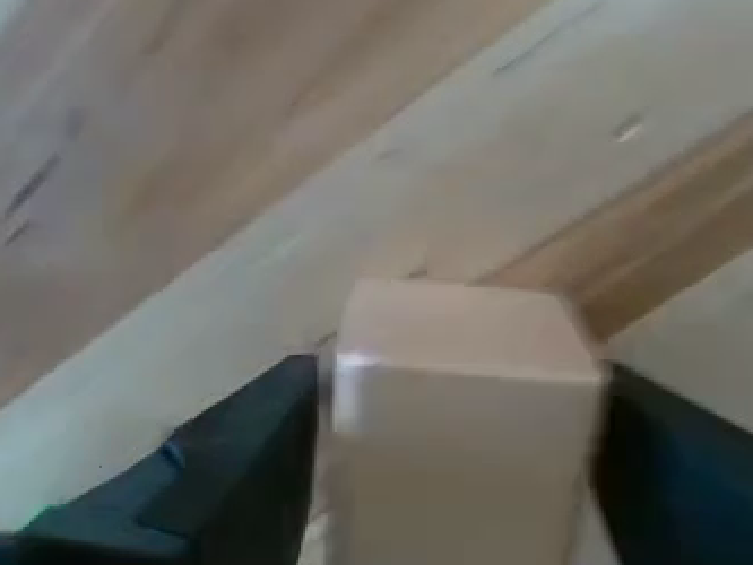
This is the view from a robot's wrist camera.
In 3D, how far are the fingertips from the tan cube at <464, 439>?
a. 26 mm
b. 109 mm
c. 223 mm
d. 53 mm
a
